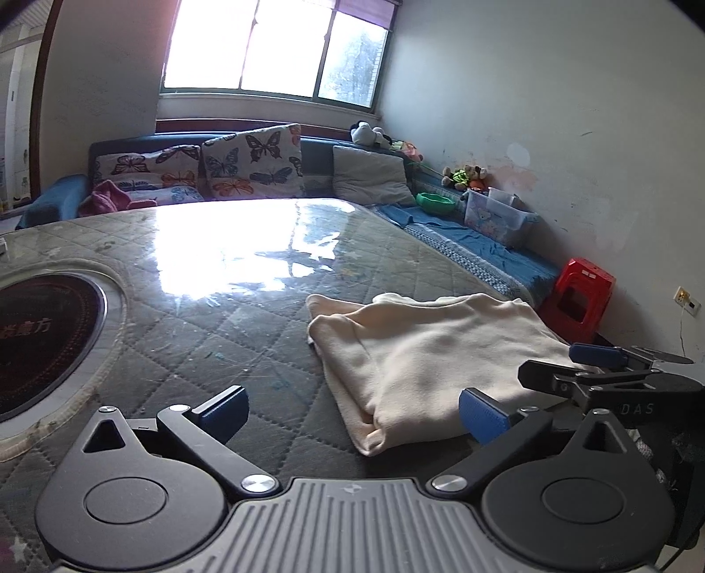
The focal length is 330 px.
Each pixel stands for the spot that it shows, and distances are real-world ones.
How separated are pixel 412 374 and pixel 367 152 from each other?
2.229m

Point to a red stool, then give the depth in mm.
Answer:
(576, 295), 1502 mm

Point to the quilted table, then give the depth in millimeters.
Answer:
(220, 317), 279 millimeters

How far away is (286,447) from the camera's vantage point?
0.181 m

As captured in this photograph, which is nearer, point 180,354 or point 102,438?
point 102,438

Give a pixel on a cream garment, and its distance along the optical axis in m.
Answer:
(431, 358), 0.231 m

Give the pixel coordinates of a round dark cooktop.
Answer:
(39, 339)

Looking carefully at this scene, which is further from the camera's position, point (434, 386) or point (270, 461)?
point (434, 386)

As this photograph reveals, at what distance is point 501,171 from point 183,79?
2.543 metres

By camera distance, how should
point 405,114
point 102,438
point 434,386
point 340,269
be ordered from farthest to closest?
point 405,114 → point 340,269 → point 434,386 → point 102,438

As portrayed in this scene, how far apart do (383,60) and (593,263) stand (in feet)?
8.740

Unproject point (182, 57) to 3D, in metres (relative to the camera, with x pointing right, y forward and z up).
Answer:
(-1.350, 1.741, 1.981)

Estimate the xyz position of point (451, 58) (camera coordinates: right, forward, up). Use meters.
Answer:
(0.792, 2.010, 2.036)

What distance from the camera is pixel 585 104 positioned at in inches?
52.20

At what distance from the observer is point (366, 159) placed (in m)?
2.119

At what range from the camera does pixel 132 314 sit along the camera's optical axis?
0.836ft

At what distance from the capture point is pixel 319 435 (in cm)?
19.4

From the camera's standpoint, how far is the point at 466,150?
85.77 inches

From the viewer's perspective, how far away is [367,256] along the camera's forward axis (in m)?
0.464

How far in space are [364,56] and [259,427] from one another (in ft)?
11.181

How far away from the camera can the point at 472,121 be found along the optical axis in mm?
2063
